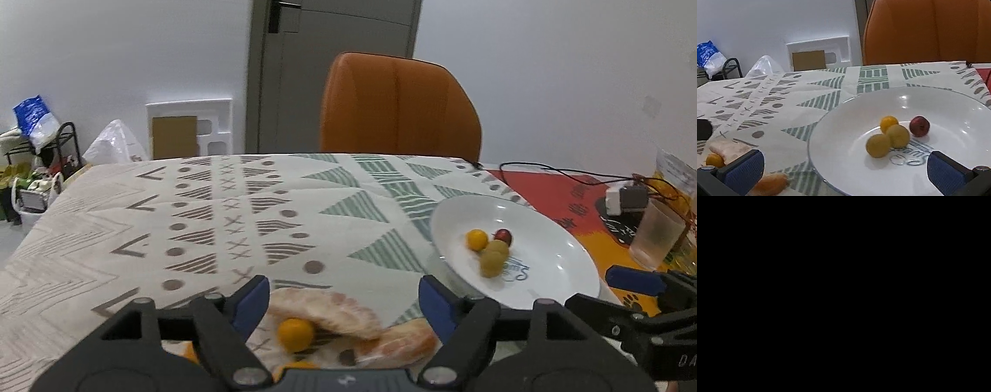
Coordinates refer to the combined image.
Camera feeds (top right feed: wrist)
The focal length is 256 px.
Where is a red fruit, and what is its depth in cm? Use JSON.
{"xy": [919, 125], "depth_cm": 28.1}
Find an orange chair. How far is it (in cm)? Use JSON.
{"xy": [938, 25], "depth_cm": 74.4}
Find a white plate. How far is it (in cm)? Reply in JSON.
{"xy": [967, 105], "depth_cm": 28.4}
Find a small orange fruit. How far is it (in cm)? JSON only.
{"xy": [888, 123], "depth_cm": 29.7}
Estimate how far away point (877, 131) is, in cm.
30.9
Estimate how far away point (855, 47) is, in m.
1.75
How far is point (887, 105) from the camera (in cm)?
33.0
